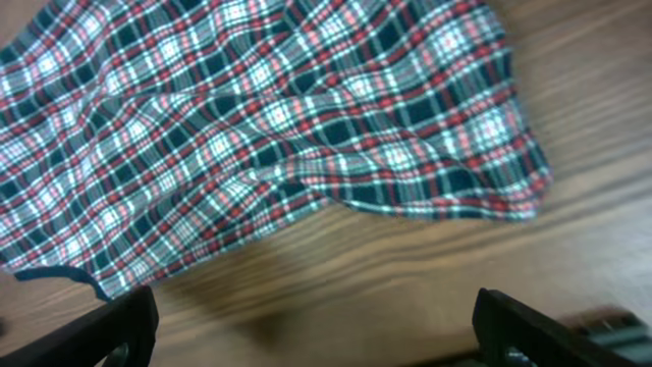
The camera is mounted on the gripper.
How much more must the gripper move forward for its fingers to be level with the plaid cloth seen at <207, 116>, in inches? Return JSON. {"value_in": 10.1}
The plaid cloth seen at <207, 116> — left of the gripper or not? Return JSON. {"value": true}
